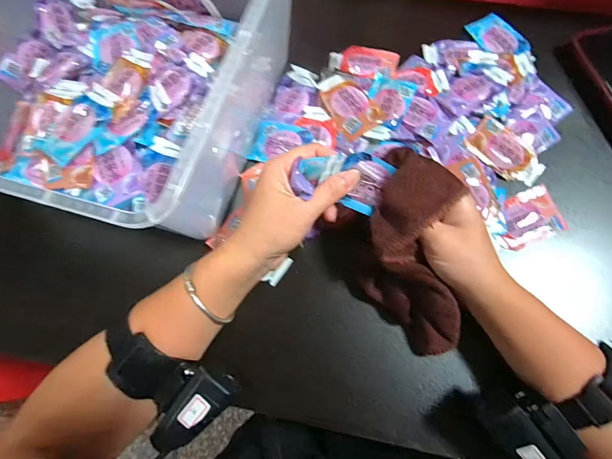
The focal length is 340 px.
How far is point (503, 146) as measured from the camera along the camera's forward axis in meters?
0.344

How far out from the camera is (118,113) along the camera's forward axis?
31.3 centimetres

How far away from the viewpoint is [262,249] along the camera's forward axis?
0.260 meters

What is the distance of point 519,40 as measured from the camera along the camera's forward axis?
39.4 centimetres

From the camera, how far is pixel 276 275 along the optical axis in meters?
0.323

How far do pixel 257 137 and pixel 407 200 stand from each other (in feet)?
0.616

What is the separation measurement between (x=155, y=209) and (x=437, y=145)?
10.72 inches

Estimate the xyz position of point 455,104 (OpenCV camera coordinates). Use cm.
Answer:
(15.6, -13.0, 34.4)

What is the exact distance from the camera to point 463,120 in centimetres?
35.1

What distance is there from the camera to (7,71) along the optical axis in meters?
0.349

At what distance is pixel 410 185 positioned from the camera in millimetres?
258

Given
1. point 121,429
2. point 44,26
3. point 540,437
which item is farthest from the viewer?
point 44,26

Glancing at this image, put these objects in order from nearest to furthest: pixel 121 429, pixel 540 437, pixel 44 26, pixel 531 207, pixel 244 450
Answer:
pixel 540 437 → pixel 121 429 → pixel 531 207 → pixel 44 26 → pixel 244 450

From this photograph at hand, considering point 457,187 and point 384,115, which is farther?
point 384,115

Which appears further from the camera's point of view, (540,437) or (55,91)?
(55,91)

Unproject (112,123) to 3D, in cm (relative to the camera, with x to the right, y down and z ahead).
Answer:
(-17.4, -9.6, 31.3)

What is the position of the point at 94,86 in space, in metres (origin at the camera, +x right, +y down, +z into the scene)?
(-0.196, -0.133, 0.322)

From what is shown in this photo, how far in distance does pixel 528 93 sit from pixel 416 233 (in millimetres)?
247

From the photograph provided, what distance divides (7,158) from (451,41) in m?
0.501

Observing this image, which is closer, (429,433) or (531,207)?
(429,433)

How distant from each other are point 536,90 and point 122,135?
1.423 ft

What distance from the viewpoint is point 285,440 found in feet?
1.456

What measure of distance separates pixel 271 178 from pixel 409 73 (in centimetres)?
22.9
